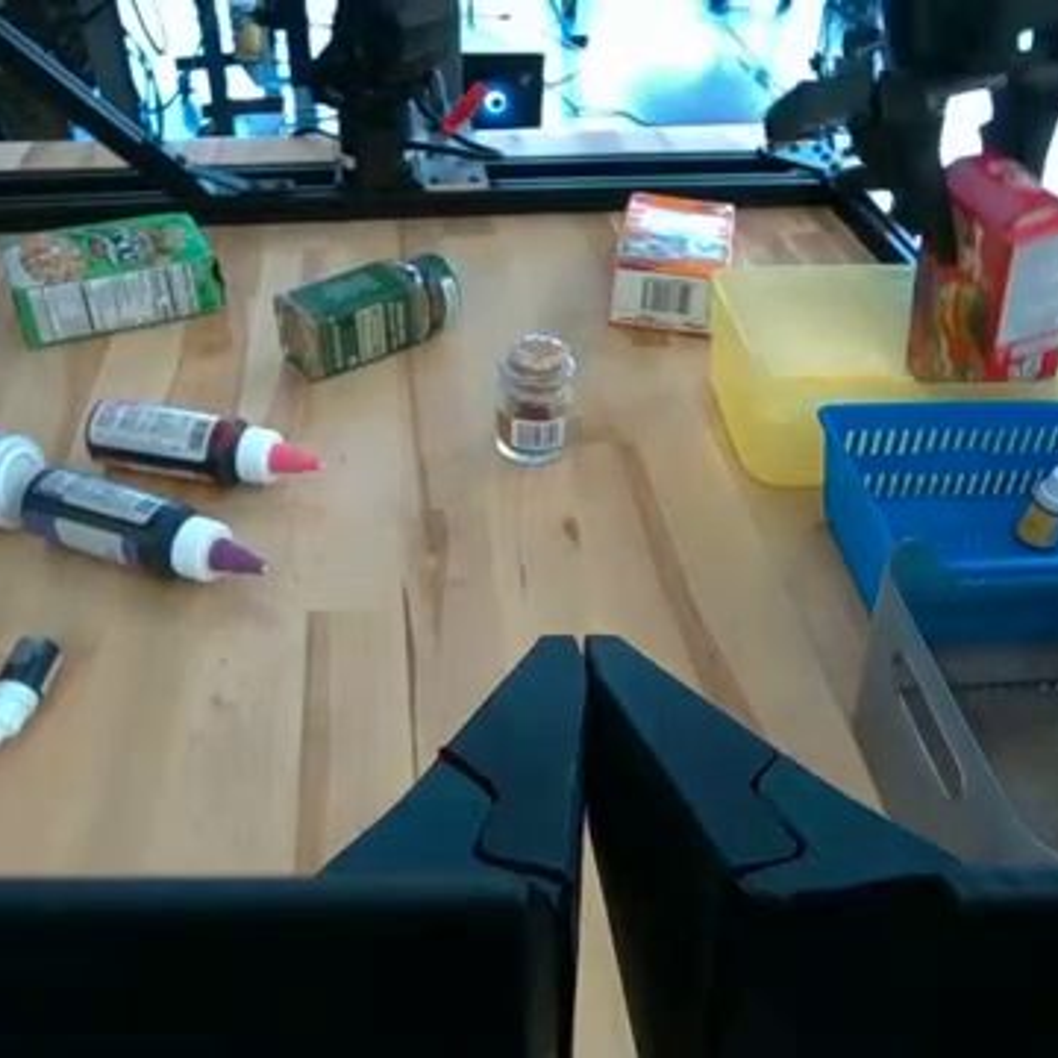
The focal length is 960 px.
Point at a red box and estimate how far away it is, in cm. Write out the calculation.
Location: (994, 304)
Edge pixels: (977, 379), (1022, 170)
Size in pixels = √((1022 − 977)² + (379 − 170)²) = 214 px
Real size ≈ 9.8 cm
Distance from the camera = focal length × real size / size in pixels = 960 × 9.8 / 214 = 44.0 cm
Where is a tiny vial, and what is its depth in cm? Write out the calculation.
Location: (536, 365)
Edge pixels: (536, 336), (536, 462)
Size in pixels = 462 − 336 = 126 px
Real size ≈ 6.6 cm
Distance from the camera = focal length × real size / size in pixels = 960 × 6.6 / 126 = 50.3 cm
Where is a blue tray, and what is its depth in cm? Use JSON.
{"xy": [936, 465], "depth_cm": 47.3}
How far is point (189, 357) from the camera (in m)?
0.583
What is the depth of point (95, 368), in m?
0.572
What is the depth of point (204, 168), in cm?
73.9
